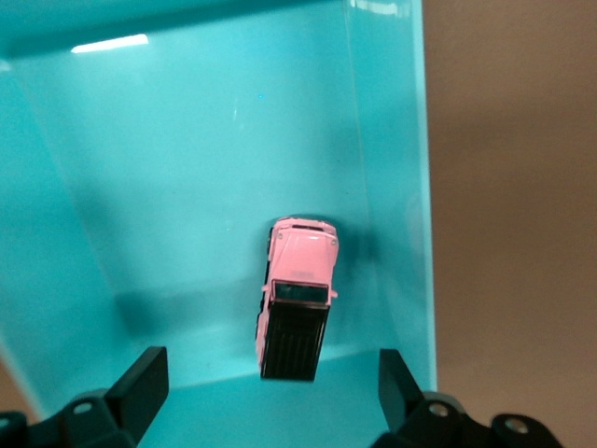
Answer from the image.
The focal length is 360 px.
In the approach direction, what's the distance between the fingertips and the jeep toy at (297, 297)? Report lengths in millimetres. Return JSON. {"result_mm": 97}
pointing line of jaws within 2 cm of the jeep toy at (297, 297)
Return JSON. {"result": true}
